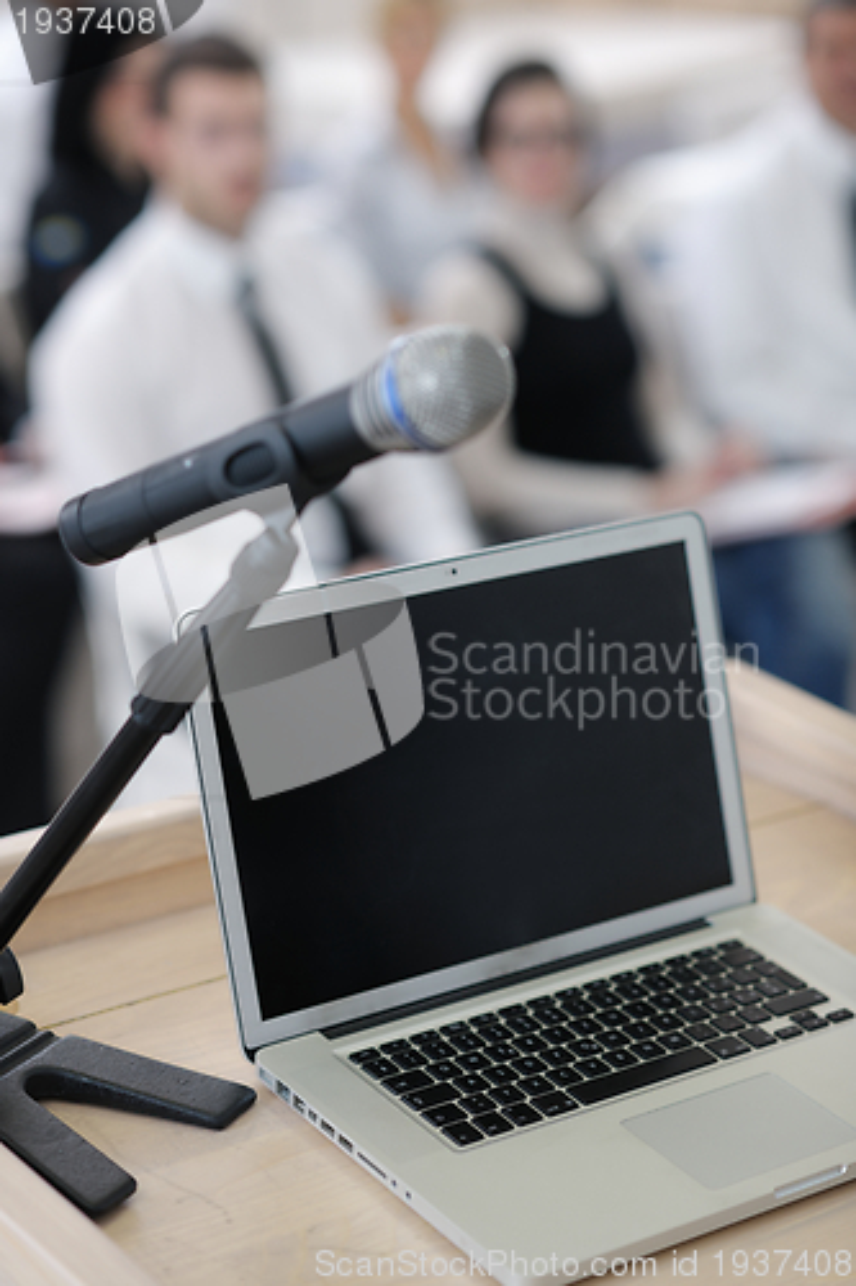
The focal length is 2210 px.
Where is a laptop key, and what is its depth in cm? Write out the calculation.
Location: (641, 1076)
Edge pixels: (574, 1096), (713, 1055)
Size in the image = √((713 - 574)² + (1096 - 1055)²) = 145 px
Physical size ≈ 7.0 cm
Depth = focal length × physical size / size in the image = 2210 × 7.0 / 145 = 106.7 cm
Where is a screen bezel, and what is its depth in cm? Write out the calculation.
Location: (530, 952)
Edge pixels: (232, 994), (710, 577)
Size in the image = √((710 - 232)² + (994 - 577)²) = 634 px
Physical size ≈ 33.2 cm
Depth = focal length × physical size / size in the image = 2210 × 33.2 / 634 = 115.7 cm
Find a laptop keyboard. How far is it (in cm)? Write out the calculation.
Location: (597, 1040)
Edge pixels: (381, 1086), (813, 988)
Size in the image = √((813 - 381)² + (1086 - 988)²) = 443 px
Physical size ≈ 22.0 cm
Depth = focal length × physical size / size in the image = 2210 × 22.0 / 443 = 109.8 cm
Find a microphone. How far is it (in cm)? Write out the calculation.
Location: (307, 441)
Edge pixels: (65, 538), (512, 363)
Size in the image = √((512 - 65)² + (538 - 363)²) = 480 px
Physical size ≈ 19.8 cm
Depth = focal length × physical size / size in the image = 2210 × 19.8 / 480 = 91.2 cm
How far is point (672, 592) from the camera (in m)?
1.21
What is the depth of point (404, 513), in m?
2.38
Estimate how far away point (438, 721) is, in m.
1.15
